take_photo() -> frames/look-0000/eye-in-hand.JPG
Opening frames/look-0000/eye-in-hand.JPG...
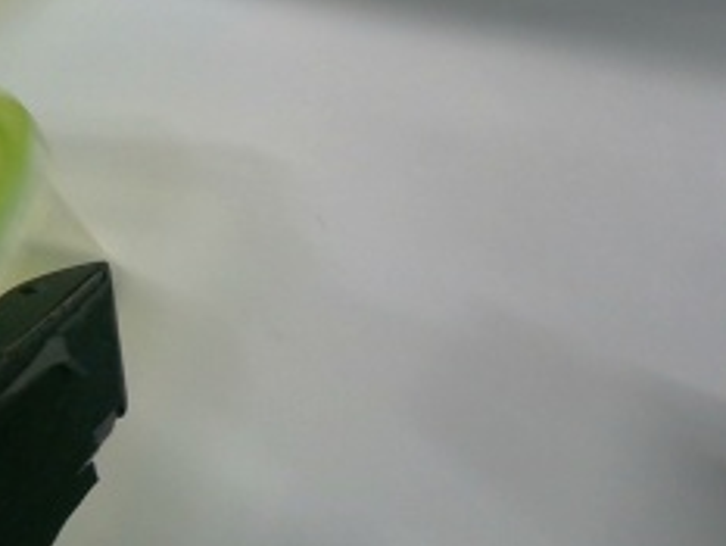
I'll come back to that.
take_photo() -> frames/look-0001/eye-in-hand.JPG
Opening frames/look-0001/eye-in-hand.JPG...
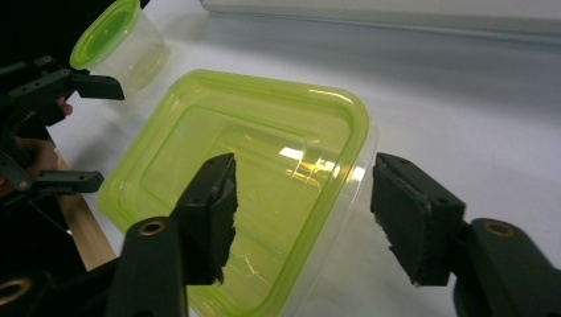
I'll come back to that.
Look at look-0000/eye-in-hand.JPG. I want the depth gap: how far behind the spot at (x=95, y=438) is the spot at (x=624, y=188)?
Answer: 0.060 m
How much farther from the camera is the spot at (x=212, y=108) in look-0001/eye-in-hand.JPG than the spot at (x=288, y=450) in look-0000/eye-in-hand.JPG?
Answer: 0.107 m
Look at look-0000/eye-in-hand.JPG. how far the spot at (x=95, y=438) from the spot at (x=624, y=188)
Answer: 0.113 m
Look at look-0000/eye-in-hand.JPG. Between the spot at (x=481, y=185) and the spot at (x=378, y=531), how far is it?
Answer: 0.078 m
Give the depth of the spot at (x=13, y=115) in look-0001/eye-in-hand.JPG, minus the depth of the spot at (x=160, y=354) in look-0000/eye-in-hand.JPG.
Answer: 0.060 m
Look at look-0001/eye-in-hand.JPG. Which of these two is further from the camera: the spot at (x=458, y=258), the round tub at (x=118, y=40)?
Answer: the round tub at (x=118, y=40)
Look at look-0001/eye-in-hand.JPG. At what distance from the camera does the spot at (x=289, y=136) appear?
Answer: 0.197 m
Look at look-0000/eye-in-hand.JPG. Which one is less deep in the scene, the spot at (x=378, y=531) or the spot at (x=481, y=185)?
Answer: the spot at (x=378, y=531)
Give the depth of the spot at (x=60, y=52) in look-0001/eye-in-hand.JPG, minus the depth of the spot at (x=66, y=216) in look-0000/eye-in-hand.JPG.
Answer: 0.764 m
